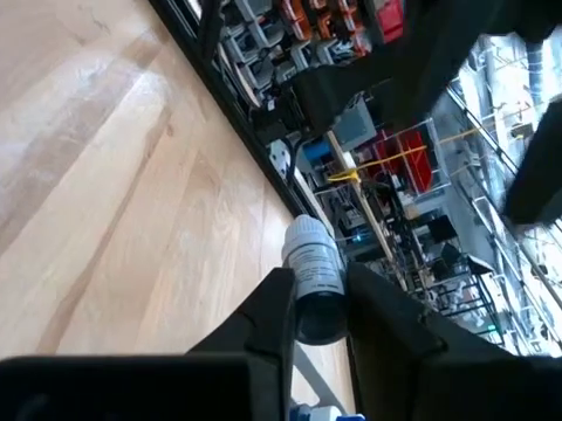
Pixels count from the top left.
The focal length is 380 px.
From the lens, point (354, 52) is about 1.94 m away.
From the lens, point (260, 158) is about 0.57 m away.
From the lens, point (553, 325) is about 4.07 m away.
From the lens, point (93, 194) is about 0.25 m away.
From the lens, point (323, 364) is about 0.53 m away.
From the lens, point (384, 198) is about 4.53 m away.
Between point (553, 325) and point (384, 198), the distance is 2.27 m.
